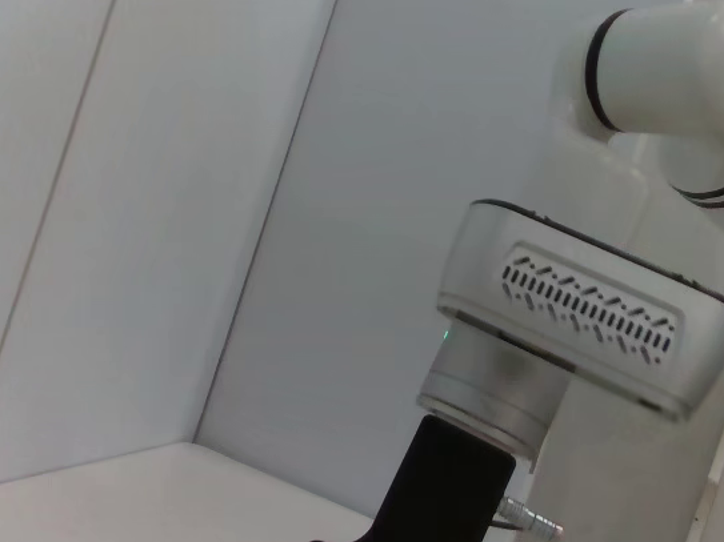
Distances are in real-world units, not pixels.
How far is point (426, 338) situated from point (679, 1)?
0.456m

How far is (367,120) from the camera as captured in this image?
941mm

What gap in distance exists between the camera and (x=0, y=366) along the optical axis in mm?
621

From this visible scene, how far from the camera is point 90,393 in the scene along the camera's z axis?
74.6 cm

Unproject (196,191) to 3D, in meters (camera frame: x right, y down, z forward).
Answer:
(-0.164, -0.080, 0.804)

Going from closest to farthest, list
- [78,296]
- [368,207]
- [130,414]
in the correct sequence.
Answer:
[78,296]
[130,414]
[368,207]

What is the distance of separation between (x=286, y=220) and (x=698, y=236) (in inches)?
48.65

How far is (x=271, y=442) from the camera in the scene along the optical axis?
957 millimetres

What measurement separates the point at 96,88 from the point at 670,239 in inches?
60.80

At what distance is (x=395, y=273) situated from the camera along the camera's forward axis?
931 mm

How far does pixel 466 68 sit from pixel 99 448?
0.563 metres

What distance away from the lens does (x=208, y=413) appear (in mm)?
976

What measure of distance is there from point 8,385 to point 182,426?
329mm

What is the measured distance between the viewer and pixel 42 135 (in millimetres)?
582

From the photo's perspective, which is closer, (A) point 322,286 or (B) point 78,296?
(B) point 78,296

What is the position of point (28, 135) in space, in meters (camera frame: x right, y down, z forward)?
(-0.235, -0.096, 0.570)

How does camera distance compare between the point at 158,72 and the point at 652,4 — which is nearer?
the point at 158,72

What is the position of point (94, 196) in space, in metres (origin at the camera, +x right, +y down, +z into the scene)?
(-0.218, -0.061, 0.659)

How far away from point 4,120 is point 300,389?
502mm

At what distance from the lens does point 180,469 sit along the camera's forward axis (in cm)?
85.9

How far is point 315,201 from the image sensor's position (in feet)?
3.125

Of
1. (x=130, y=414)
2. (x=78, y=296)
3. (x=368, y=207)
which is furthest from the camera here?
(x=368, y=207)

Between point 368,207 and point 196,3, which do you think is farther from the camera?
point 368,207
